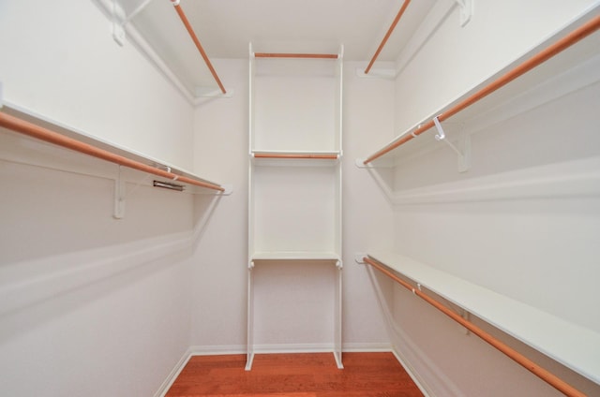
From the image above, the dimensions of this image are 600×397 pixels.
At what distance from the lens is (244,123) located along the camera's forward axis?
202 centimetres

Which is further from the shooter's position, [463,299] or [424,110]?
[424,110]

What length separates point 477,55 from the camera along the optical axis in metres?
1.13

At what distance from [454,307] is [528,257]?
0.50 m

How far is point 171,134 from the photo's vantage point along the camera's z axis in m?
1.63

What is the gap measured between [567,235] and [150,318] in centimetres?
192

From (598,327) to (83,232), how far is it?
1.72 metres

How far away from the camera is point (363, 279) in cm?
203

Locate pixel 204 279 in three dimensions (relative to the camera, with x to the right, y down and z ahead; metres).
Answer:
(-0.79, 0.67, 1.97)

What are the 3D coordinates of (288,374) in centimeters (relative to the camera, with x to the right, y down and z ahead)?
(-8, 126, 169)

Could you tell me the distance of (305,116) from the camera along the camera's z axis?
2.04 metres

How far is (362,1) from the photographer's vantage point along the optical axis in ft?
4.86

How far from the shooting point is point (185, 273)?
6.05 ft

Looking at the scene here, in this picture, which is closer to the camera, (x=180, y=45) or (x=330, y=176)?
(x=180, y=45)

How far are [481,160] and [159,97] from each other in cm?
181

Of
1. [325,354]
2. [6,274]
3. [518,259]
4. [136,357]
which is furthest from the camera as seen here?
[325,354]

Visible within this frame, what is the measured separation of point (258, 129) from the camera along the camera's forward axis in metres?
2.04

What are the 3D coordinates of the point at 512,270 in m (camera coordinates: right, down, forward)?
(0.84, 0.28, 0.94)

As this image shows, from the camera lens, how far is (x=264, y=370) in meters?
1.74

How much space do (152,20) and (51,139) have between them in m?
1.10

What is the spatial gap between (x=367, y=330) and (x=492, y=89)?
1.95 metres

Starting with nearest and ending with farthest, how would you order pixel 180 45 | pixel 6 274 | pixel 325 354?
pixel 6 274
pixel 180 45
pixel 325 354

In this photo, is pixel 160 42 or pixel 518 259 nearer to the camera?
pixel 518 259
